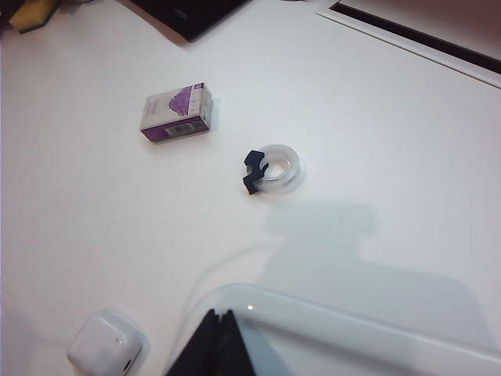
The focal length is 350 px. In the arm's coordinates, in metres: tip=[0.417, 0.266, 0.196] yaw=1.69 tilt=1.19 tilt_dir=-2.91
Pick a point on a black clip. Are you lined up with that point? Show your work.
Black clip: pixel (254, 157)
Spot straight below the gripper: below the image
Offset right in the image ≈ -0.037 m
Offset up in the image ≈ 0.192 m
Image right, in the arm's axes = (cos(yaw), sin(yaw)) = (cos(1.69), sin(1.69)) = (-0.119, 0.993)
Image up, in the arm's axes = (-sin(yaw), cos(yaw)) = (-0.993, -0.119)
Move = offset right × image right + offset up × image up = -0.037 × (-0.119, 0.993) + 0.192 × (-0.993, -0.119) = (-0.186, -0.060) m
Goal = tip + move = (0.417, 0.266) + (-0.186, -0.060) = (0.231, 0.206) m
Distance to move = √((-0.186)² + (-0.060)²) = 0.195 m
Lined up (within 0.02 m)? 0.195 ≥ 0.02, so no
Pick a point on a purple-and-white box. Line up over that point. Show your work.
Purple-and-white box: pixel (176, 113)
Spot straight below the gripper: below the image
Offset right in the image ≈ -0.127 m
Offset up in the image ≈ 0.267 m
Image right, in the arm's axes = (cos(yaw), sin(yaw)) = (cos(1.69), sin(1.69)) = (-0.119, 0.993)
Image up, in the arm's axes = (-sin(yaw), cos(yaw)) = (-0.993, -0.119)
Move = offset right × image right + offset up × image up = -0.127 × (-0.119, 0.993) + 0.267 × (-0.993, -0.119) = (-0.250, -0.158) m
Goal = tip + move = (0.417, 0.266) + (-0.250, -0.158) = (0.167, 0.108) m
Distance to move = √((-0.250)² + (-0.158)²) = 0.296 m
Lined up to begin with (within 0.02 m)? 0.296 ≥ 0.02, so no
